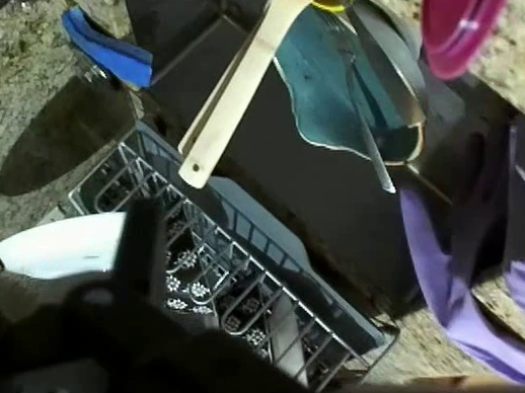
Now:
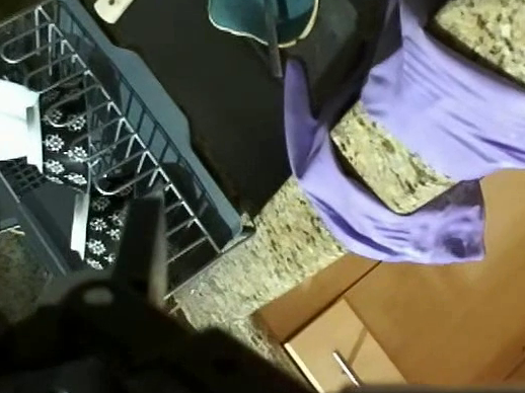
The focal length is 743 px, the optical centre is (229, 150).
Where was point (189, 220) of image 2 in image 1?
[327, 337]
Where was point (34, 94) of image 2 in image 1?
hidden
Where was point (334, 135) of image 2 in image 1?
[475, 292]
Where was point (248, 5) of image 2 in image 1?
[340, 116]
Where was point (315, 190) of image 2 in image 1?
[466, 340]
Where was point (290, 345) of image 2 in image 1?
out of view
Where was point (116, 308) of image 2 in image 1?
on the gripper
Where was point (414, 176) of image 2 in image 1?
out of view
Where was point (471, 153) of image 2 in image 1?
out of view
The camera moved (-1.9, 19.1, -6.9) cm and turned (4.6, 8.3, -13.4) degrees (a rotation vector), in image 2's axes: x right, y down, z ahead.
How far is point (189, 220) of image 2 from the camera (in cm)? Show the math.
In image 1: (327, 337)
Lens distortion: small
With the camera's turn undone = (327, 337) rotated by (-4.6, -8.3, 13.4) degrees = (167, 406)
Shift in y = 406 − 220 = 186 px
Pixels from centre = 406 − 150 = 256 px
Depth = (focal length × move down − pixels from centre × move ahead) / shift = (743 × 19.1 − 256 × (-6.9)) / 186 = (14191.3 − (-1766.4)) / 186 = 15957.7 / 186 = 85.8 cm
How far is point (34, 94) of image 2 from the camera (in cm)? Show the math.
In image 1: hidden, so can't triangulate
Depth by eye ≈ 95.9 cm
